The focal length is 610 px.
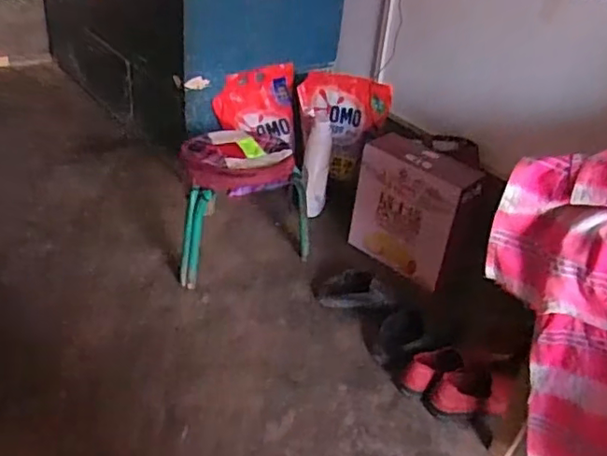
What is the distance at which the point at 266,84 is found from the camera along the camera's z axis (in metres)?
1.820

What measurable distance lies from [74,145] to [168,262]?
83.5 centimetres

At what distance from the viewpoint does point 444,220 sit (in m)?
1.450

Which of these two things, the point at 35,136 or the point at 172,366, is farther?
the point at 35,136

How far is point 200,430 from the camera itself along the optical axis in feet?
3.748

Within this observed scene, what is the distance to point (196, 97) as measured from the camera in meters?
1.719

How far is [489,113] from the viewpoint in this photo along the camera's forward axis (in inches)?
61.24

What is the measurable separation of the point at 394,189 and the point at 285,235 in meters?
0.345

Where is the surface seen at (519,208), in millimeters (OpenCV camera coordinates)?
(345, -31, 972)

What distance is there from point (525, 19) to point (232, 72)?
0.806 m

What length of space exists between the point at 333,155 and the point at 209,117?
0.380 meters

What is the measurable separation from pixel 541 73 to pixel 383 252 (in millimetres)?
575

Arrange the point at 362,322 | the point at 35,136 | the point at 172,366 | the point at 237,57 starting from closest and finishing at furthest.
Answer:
the point at 172,366 → the point at 362,322 → the point at 237,57 → the point at 35,136

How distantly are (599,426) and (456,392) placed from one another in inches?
12.34

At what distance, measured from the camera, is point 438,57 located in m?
1.582

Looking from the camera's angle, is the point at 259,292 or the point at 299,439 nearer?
the point at 299,439

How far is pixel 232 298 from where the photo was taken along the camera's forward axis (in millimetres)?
1449

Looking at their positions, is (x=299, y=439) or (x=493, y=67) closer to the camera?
(x=299, y=439)

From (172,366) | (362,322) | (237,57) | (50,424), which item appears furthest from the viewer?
(237,57)

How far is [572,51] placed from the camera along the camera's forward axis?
1.362 m

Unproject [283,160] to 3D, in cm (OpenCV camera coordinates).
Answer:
(-4.8, -16.2, 146.0)

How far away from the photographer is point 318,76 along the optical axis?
1.788 meters

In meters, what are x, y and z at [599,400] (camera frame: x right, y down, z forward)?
(0.455, 0.265, 0.935)
